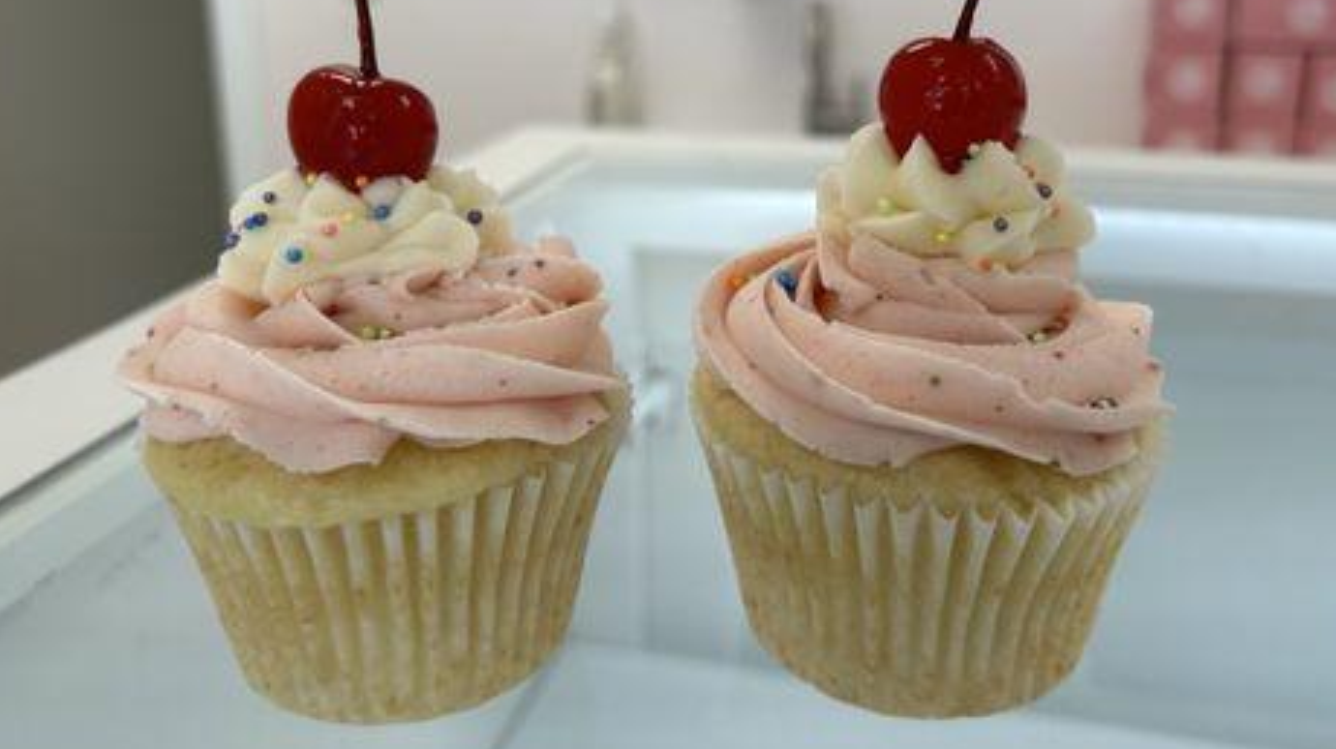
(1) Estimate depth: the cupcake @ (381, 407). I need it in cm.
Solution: 28.0 cm or so.
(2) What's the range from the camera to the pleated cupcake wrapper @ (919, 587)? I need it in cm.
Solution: About 30.7 cm from the camera.
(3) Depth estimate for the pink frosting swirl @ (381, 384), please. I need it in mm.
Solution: Close to 282 mm.
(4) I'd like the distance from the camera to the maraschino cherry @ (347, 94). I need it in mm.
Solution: Roughly 286 mm.
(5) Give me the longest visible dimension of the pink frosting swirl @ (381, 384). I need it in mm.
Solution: Roughly 68 mm at its longest.
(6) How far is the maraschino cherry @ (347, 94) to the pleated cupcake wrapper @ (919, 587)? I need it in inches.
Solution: It comes to 4.5 in.
